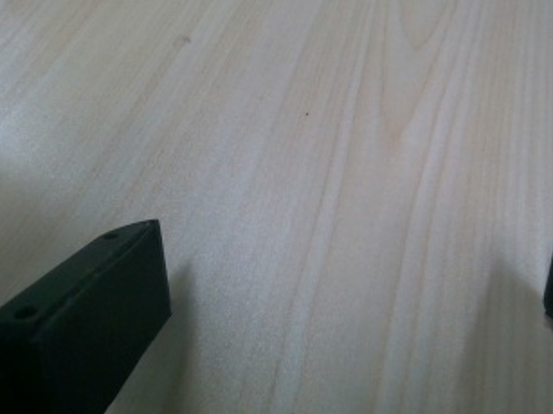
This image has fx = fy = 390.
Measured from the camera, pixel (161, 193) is 11.5 centimetres away.
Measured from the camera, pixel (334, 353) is 9.1 centimetres away.
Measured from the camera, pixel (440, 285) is 9.6 centimetres away.
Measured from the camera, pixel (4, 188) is 12.0 centimetres away.
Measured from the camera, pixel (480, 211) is 10.4 centimetres away.
